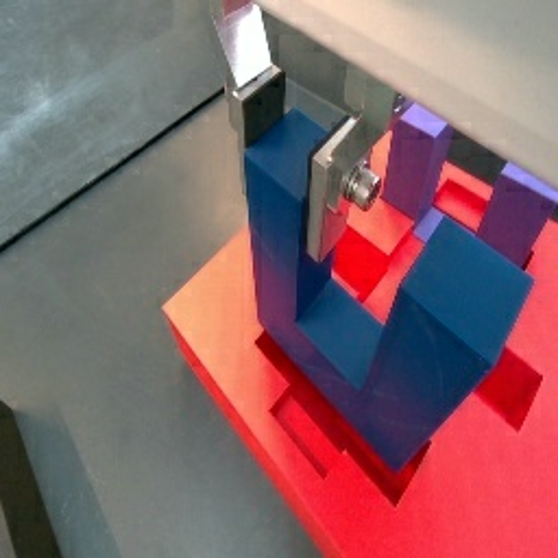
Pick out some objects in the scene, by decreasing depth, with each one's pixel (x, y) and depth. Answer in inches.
1. purple block: [419, 147]; 8.8 in
2. purple block: [519, 208]; 7.7 in
3. red board with slots: [487, 484]; 6.6 in

